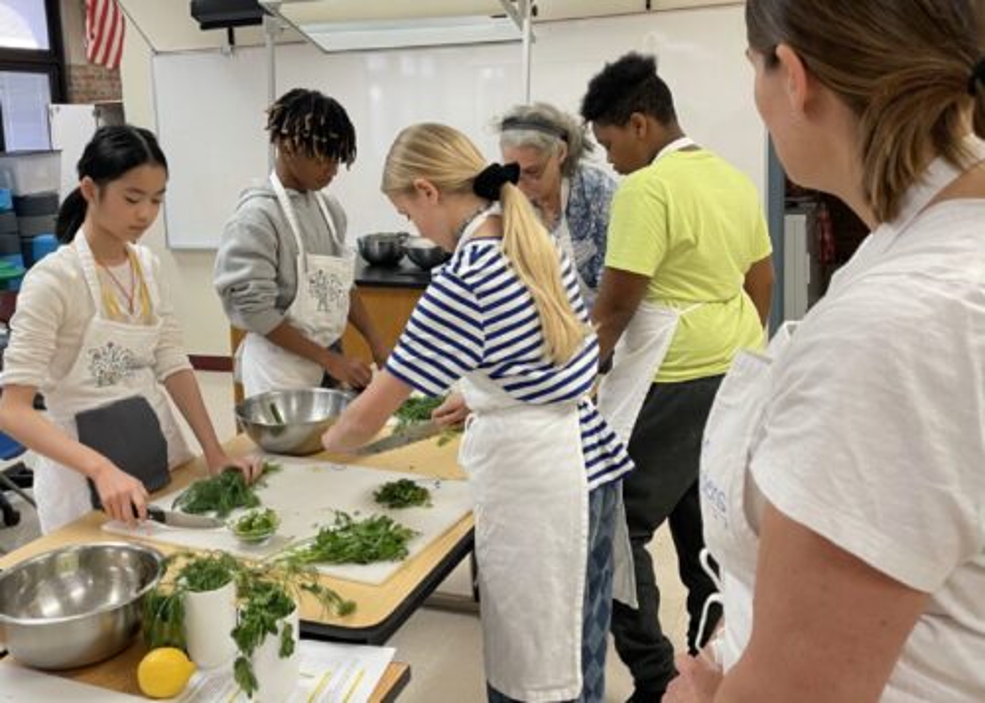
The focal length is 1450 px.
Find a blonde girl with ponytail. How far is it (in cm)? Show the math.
Pixel: (509, 412)
Edges: (442, 125), (572, 700)
Apparent size = √((572 − 442)² + (700 − 125)²) = 590 px
True size ≈ 116.4 cm
Depth = focal length × true size / apparent size = 1450 × 116.4 / 590 = 286.1 cm
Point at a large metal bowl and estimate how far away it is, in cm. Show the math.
Pixel: (292, 416)
Edges: (243, 428), (351, 400)
Apparent size = √((351 − 243)² + (428 − 400)²) = 112 px
True size ≈ 25.9 cm
Depth = focal length × true size / apparent size = 1450 × 25.9 / 112 = 335.3 cm
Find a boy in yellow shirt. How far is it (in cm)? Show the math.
Pixel: (670, 331)
Edges: (653, 60), (658, 698)
Apparent size = √((658 − 653)² + (698 − 60)²) = 638 px
True size ≈ 149.9 cm
Depth = focal length × true size / apparent size = 1450 × 149.9 / 638 = 340.7 cm
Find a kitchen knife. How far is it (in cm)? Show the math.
Pixel: (400, 438)
Edges: (357, 453), (438, 426)
Apparent size = √((438 − 357)² + (453 − 426)²) = 85 px
True size ≈ 19.8 cm
Depth = focal length × true size / apparent size = 1450 × 19.8 / 85 = 337.8 cm
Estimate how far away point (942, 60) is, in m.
1.80
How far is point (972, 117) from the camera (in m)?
1.82
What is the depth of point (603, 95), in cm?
342.6
